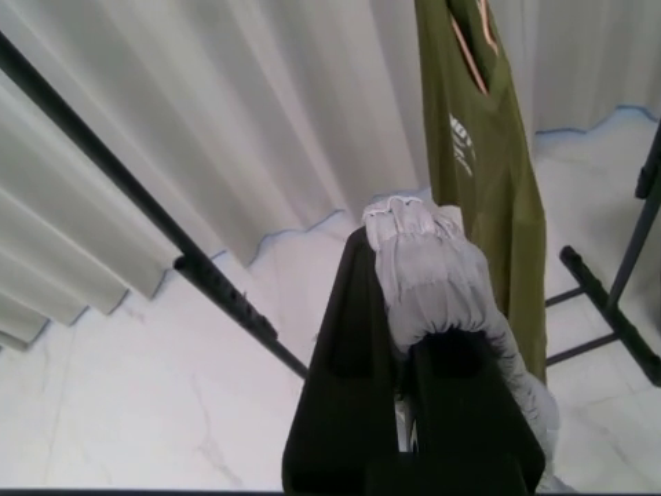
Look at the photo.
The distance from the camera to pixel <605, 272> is 3.8 ft.
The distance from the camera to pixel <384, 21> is 3.4 ft.
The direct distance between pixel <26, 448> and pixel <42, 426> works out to 0.2 ft.
